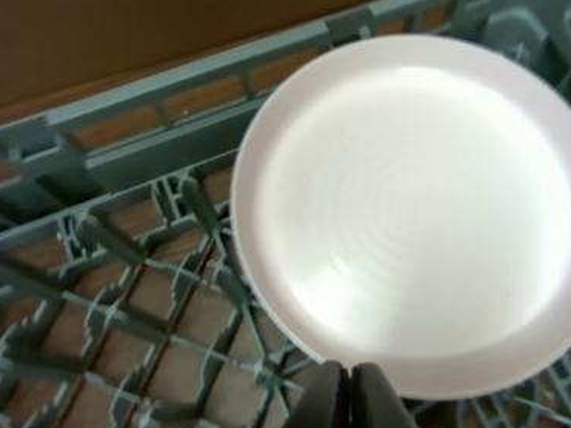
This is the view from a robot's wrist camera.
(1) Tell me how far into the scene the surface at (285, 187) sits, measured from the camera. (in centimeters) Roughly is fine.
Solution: 26 cm
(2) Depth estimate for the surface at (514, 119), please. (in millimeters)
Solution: 258 mm
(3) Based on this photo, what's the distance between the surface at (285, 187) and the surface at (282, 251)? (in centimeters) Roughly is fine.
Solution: 3 cm
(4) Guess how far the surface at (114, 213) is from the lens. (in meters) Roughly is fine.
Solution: 0.36 m
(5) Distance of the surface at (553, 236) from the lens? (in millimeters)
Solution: 240 mm
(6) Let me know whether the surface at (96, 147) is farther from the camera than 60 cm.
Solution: no
